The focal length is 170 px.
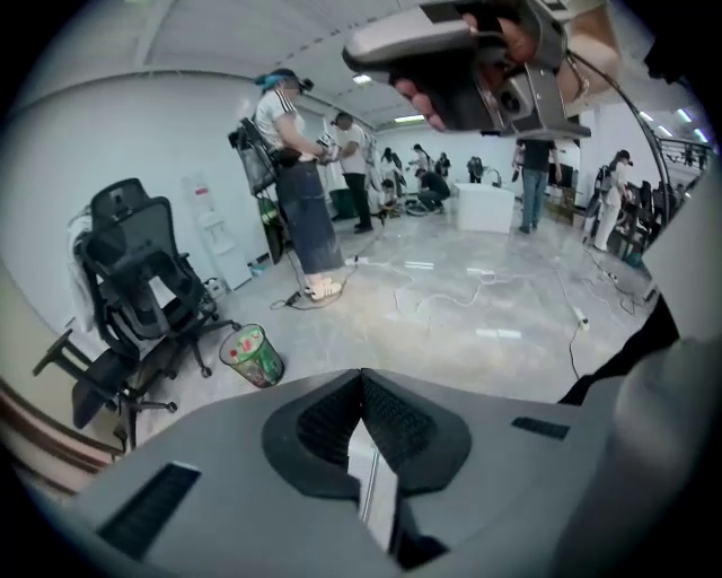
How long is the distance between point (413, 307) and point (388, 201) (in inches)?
101.91

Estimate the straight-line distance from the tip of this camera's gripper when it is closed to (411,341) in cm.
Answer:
82.2

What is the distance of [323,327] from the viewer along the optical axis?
3.390ft

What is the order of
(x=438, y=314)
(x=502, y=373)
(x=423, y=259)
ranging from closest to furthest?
(x=502, y=373) → (x=438, y=314) → (x=423, y=259)

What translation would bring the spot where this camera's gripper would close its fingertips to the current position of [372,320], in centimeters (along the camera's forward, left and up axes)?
(91.2, -7.5, -15.4)

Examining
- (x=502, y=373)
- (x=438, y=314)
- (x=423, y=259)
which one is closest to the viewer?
(x=502, y=373)

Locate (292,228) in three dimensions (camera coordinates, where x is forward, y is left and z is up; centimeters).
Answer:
(97.6, 40.5, 35.1)

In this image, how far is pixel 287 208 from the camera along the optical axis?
911mm

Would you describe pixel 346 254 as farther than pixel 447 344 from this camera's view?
Yes

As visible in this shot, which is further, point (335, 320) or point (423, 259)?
point (423, 259)

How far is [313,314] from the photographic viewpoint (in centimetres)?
115.2

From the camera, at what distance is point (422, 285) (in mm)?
1208

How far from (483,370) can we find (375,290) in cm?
84.2

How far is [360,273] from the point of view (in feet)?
4.837

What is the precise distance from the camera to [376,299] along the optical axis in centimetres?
116.5

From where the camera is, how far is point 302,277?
162.0 cm

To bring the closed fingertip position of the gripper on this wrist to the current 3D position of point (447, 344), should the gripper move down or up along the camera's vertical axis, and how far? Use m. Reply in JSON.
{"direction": "down", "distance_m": 0.247}

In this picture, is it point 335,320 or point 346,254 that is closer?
point 335,320

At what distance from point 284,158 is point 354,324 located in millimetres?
1025

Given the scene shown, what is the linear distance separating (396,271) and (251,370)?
121.5 cm

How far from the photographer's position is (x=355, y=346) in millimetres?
889

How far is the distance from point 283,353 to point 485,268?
5.340 ft

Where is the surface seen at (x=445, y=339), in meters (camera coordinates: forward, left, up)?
(0.815, -0.448, -0.279)

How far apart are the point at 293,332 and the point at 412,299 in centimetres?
80.4

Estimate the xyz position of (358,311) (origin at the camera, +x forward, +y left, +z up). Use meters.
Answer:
(1.109, 0.006, -0.165)

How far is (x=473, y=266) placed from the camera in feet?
4.203

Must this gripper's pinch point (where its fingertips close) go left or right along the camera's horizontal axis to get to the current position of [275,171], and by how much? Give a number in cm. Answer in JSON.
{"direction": "left", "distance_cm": 47.2}
